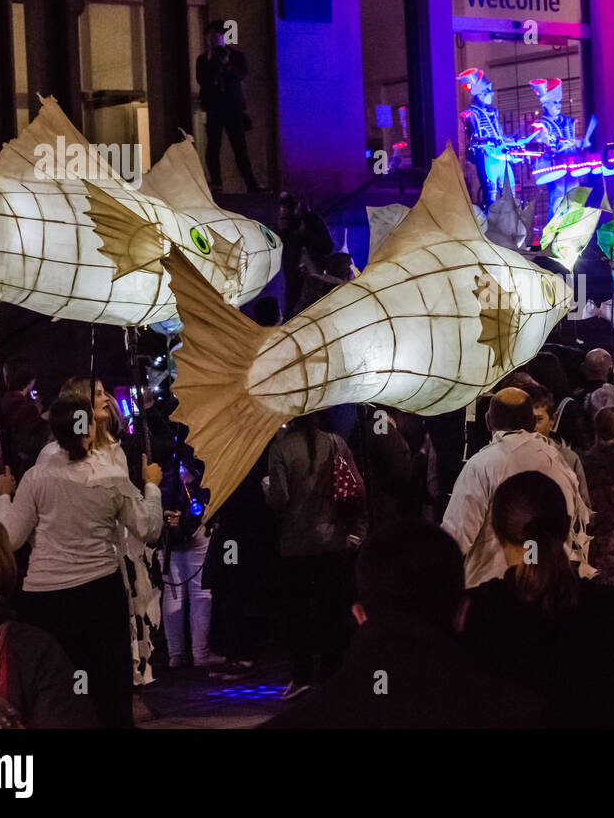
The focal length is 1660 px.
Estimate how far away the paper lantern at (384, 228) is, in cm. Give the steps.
Edges: (371, 206), (371, 255)
True size ≈ 26.4 cm
Size in pixels = 255 - 206 = 49 px
Distance from the camera = focal length × true size / size in pixels = 1660 × 26.4 / 49 = 894.4 cm
